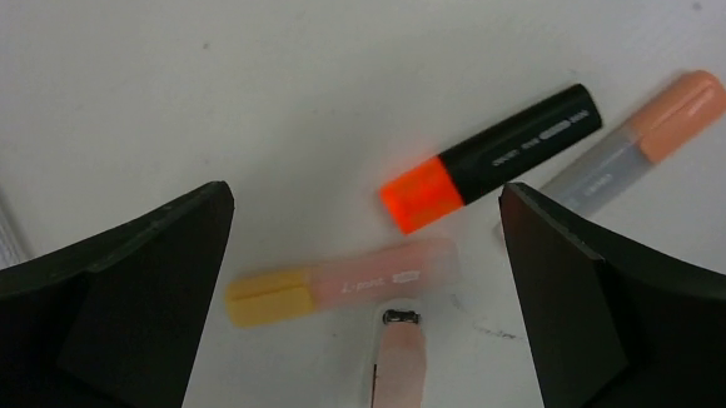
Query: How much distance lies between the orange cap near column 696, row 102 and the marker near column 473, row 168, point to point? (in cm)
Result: Close to 9.9 cm.
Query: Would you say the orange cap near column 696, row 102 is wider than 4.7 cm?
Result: nope
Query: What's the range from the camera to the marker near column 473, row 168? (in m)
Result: Maybe 0.216 m.
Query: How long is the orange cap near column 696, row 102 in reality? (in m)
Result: It's 0.043 m long.
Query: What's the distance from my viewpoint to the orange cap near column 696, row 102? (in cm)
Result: Close to 20.8 cm.
